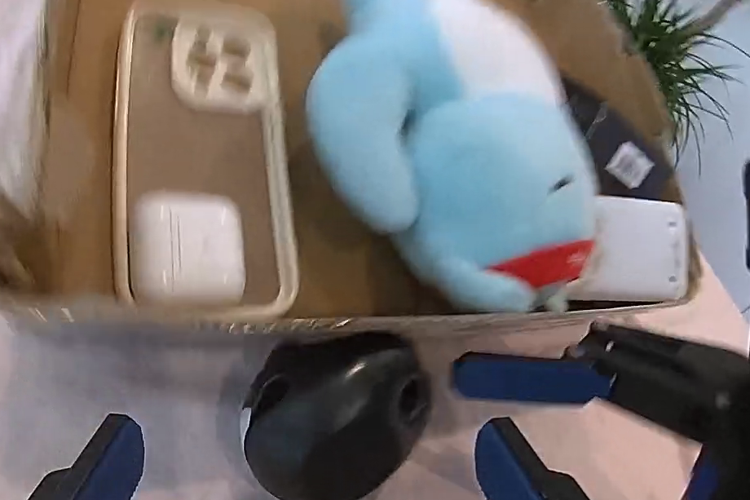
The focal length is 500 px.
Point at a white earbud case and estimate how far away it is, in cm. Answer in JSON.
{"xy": [187, 245], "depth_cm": 17.1}
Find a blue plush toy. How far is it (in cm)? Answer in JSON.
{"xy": [456, 143], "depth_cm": 18.5}
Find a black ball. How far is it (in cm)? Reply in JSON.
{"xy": [333, 430], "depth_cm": 13.6}
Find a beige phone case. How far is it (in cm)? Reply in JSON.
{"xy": [198, 143], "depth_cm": 20.2}
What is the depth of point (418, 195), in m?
0.194
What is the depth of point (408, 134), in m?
0.199
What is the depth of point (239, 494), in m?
0.161
